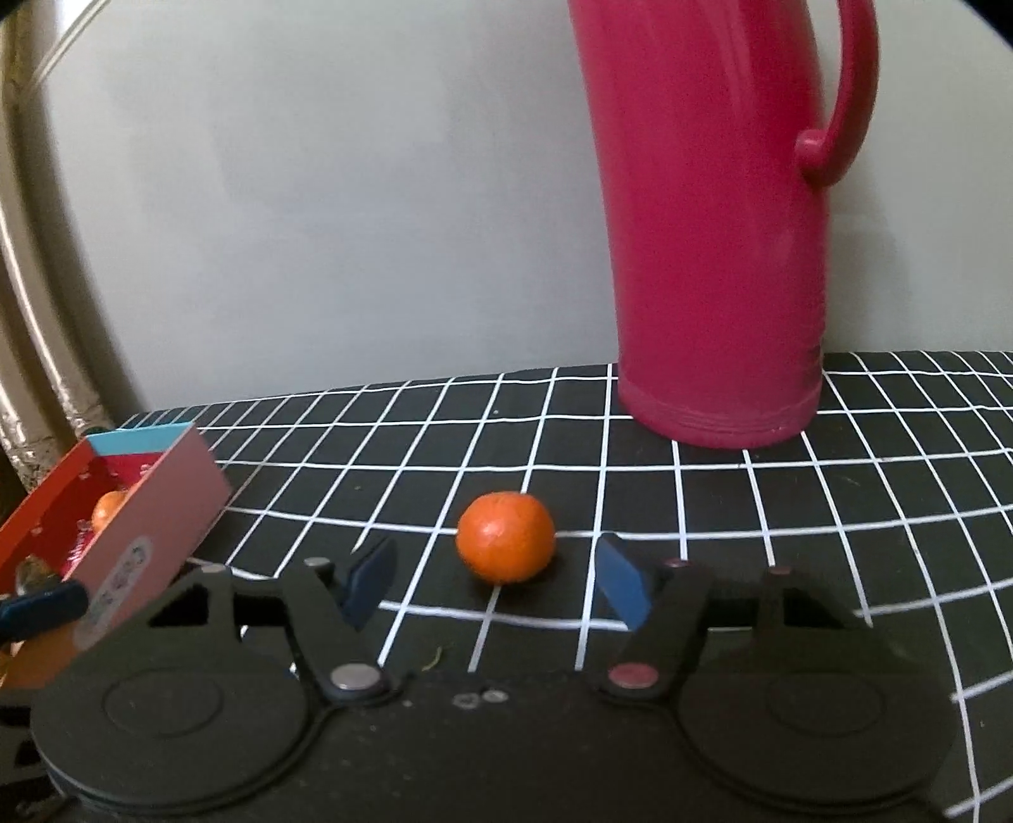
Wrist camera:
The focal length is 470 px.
A grasp on the tangerine @ (504, 532) requires a jaw opening of about 39 mm.
Depth-wise, of the tangerine @ (504, 532) and the box @ (177, 496), the nearer is the tangerine.
The actual distance between the tangerine @ (504, 532) and the box @ (177, 496) is close to 203 mm.
